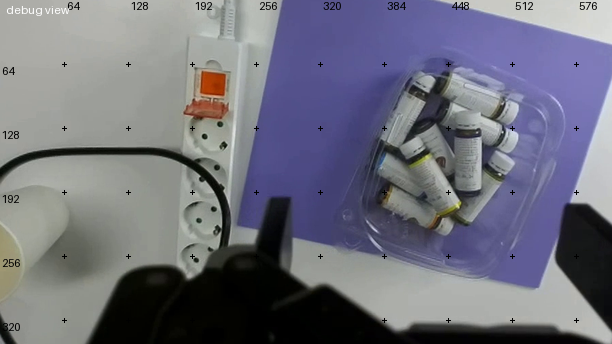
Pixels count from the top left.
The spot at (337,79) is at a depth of 47.2 cm.
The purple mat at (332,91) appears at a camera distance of 47.5 cm.
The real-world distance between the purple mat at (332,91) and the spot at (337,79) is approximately 1.3 cm.
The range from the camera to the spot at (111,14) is 46.4 cm.
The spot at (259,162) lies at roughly 49.5 cm from the camera.
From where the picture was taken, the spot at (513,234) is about 50.7 cm away.
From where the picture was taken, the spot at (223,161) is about 45.8 cm away.
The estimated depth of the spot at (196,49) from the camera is 43.3 cm.
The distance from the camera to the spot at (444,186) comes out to 45.7 cm.
